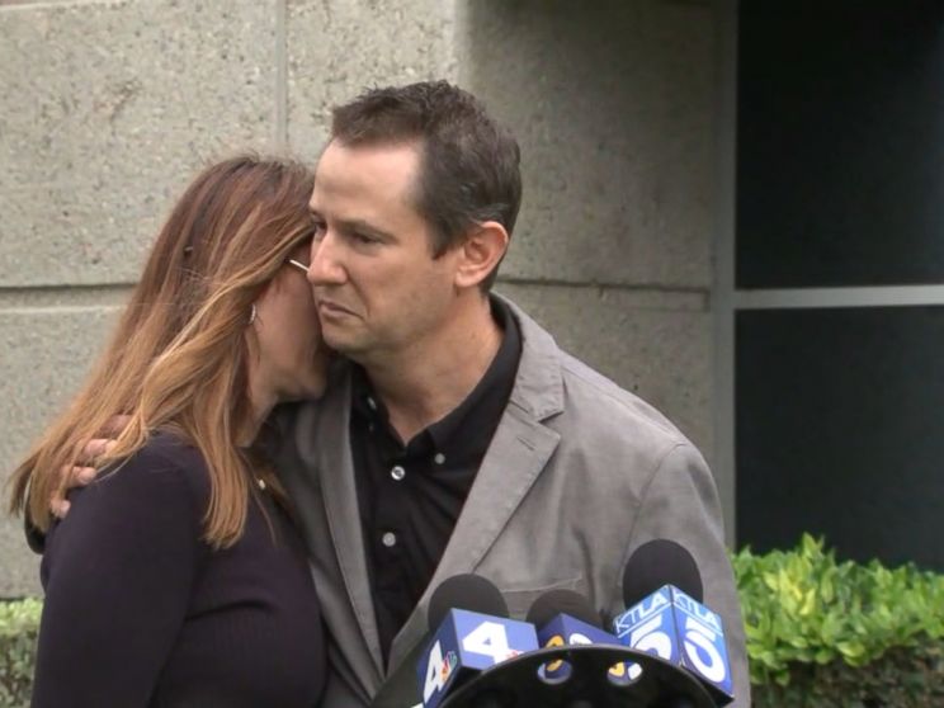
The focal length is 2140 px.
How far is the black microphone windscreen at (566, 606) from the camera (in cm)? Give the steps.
Opposite edges: (526, 618), (600, 617)
True size across the line of sight ≈ 9.8 cm
Size in the image = √((600 - 526)² + (618 - 617)²) = 74 px
Distance = focal length · true size / size in the image = 2140 · 9.8 / 74 = 283.4 cm
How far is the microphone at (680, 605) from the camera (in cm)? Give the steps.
Opposite edges: (647, 542), (720, 707)
True size across the line of sight ≈ 22.9 cm
Size in the image = √((720 - 647)² + (707 - 542)²) = 180 px
Distance = focal length · true size / size in the image = 2140 · 22.9 / 180 = 272.3 cm
